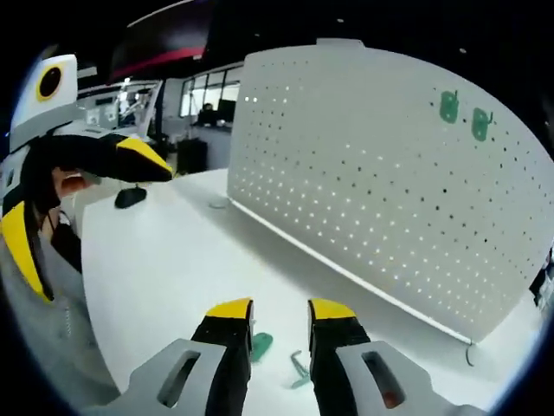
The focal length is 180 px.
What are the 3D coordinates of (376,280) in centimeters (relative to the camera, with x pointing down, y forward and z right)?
(11.0, 26.6, 16.2)

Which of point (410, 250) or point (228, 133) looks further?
point (228, 133)

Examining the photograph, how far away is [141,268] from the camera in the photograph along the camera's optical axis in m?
0.222

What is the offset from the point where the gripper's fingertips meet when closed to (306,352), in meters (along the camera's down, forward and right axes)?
(0.109, 0.046, 0.021)

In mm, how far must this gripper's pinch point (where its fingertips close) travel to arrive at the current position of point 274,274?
161

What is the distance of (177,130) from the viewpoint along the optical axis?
3849 mm

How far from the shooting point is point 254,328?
0.639ft

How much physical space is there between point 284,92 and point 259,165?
0.154 m

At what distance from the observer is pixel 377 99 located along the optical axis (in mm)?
186

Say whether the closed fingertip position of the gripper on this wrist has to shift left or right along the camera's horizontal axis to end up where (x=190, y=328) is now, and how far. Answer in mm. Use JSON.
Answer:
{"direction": "left", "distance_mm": 119}

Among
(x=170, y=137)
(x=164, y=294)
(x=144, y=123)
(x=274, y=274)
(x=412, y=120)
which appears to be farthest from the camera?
(x=170, y=137)

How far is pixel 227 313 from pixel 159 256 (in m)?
0.245

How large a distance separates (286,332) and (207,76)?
6.062 meters

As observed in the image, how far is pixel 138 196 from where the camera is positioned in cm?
36.8

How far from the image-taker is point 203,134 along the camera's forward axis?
2.264 metres

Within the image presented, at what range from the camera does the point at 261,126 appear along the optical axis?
326 millimetres

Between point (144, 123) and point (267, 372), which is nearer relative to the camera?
point (267, 372)

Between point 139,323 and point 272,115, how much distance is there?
390mm

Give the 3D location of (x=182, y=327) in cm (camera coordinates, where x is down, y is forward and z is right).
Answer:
(13.6, 16.9, -11.9)

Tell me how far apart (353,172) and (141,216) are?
43.6 cm

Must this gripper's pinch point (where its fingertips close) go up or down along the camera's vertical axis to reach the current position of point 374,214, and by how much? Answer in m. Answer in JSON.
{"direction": "up", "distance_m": 0.056}

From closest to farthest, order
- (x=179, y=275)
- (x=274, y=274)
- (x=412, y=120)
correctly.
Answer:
1. (x=412, y=120)
2. (x=179, y=275)
3. (x=274, y=274)

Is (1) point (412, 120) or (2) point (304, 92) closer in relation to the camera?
(1) point (412, 120)

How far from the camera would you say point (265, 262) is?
30.3 centimetres

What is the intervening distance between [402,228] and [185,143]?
270.5cm

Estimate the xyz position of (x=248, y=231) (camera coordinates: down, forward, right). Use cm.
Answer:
(3.4, 36.9, -6.3)

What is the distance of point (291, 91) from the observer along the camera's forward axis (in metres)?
0.262
